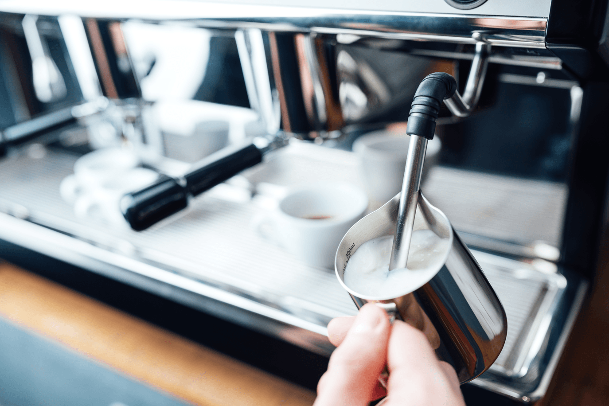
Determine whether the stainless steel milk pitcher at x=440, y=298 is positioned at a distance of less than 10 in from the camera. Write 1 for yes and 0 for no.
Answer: 0
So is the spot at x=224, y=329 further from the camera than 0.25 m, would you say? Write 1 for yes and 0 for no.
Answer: 1
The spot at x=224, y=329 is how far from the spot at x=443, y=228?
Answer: approx. 27.5 cm
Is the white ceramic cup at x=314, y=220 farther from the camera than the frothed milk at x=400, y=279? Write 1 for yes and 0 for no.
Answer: 1
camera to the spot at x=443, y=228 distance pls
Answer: approx. 42.2 cm
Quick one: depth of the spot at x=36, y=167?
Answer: approx. 91.0 cm
